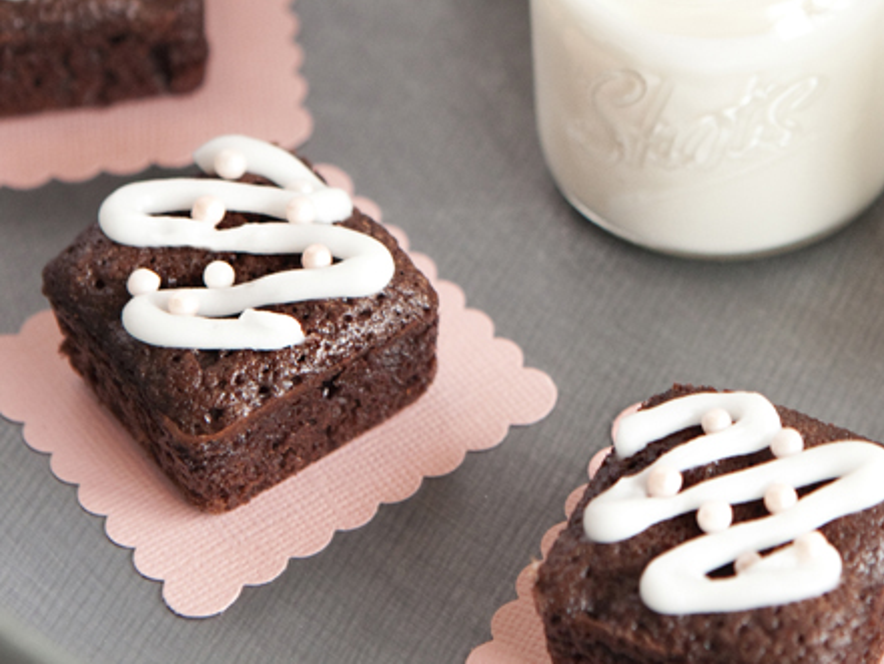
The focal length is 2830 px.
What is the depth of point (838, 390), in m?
0.401
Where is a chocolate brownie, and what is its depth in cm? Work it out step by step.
Location: (243, 386)
Edges: (47, 293), (435, 366)
Size in the image = √((435 − 47)² + (366 − 293)²) = 395 px
Actual size ≈ 5.4 cm
Distance = focal length × actual size / size in the image = 2830 × 5.4 / 395 = 38.7 cm
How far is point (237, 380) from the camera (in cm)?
37.5
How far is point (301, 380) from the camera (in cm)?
37.8
